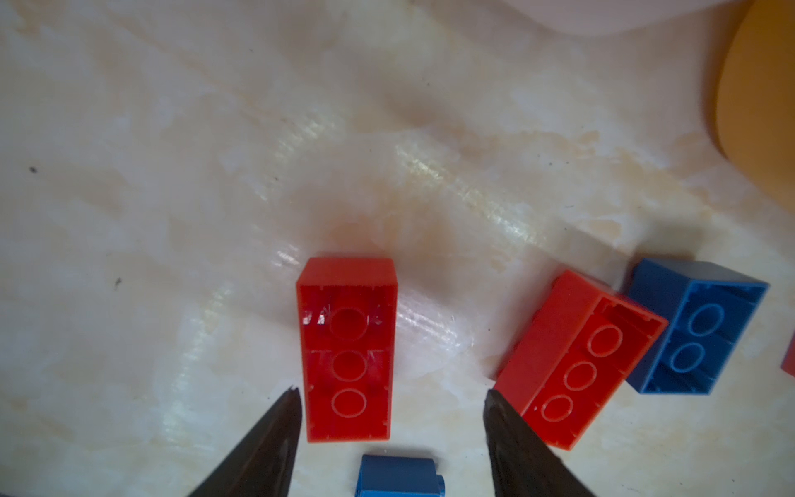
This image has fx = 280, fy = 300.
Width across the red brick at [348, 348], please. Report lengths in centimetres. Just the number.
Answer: 3.1
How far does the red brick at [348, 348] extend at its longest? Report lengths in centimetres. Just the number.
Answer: 6.7
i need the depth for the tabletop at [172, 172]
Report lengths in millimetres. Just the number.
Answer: 95
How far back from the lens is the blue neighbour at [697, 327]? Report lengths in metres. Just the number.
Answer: 0.107
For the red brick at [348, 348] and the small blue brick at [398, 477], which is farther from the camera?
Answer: small blue brick
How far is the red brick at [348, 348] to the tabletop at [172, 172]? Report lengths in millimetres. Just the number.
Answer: 82
